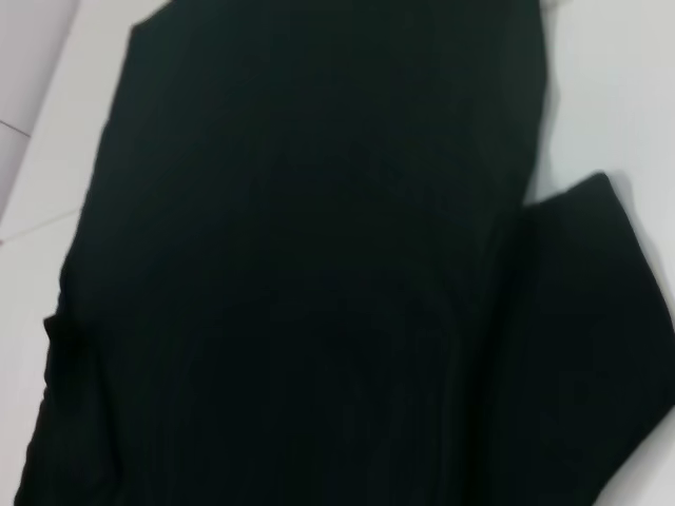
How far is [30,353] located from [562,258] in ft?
1.82

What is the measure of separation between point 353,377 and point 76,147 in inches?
22.91

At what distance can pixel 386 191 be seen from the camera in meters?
0.40

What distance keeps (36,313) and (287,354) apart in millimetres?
400

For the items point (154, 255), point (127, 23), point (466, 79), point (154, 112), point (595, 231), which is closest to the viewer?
point (595, 231)

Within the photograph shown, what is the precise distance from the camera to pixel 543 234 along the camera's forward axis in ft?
1.03

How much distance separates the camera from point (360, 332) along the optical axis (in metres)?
0.37

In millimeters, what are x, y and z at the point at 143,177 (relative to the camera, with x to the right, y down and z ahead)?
(-194, -75, 622)

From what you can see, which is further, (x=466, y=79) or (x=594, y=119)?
(x=466, y=79)

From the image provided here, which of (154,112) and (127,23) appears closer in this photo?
(154,112)

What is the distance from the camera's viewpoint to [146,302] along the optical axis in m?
0.53

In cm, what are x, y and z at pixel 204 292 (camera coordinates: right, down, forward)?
(-10.6, 2.9, 48.4)

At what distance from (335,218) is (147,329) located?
0.20 meters

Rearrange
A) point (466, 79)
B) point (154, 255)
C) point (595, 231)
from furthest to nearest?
point (154, 255) → point (466, 79) → point (595, 231)

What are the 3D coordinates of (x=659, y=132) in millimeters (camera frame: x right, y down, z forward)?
(146, -57, 298)

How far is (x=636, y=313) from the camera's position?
272mm

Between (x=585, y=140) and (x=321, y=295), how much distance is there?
177 millimetres

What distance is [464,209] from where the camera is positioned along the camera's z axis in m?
0.35

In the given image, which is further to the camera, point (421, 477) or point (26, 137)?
point (26, 137)

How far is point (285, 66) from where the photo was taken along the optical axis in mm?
533

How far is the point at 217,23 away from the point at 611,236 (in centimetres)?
48.6

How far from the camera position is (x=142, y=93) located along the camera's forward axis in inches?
27.62

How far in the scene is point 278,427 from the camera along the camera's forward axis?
38.3 centimetres
